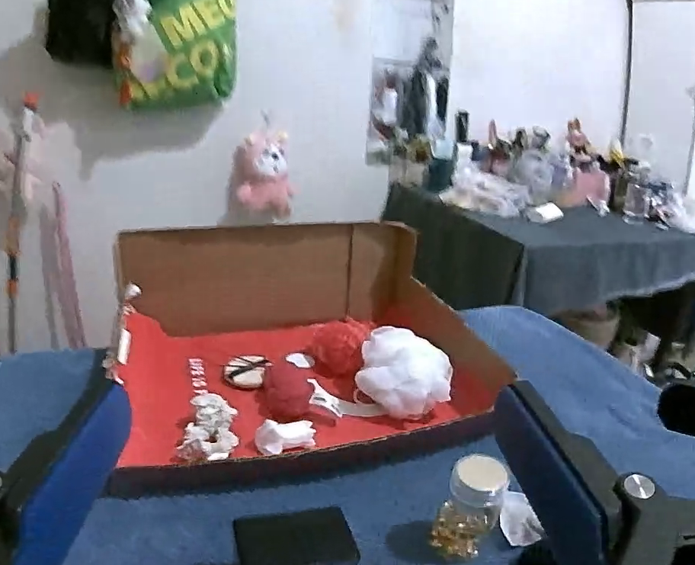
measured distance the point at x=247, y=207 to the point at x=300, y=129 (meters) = 0.300
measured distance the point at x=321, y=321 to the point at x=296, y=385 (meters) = 0.189
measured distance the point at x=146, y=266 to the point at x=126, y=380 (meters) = 0.152
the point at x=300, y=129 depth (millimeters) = 1376
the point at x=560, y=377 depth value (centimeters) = 53.5
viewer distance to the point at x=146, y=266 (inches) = 19.8
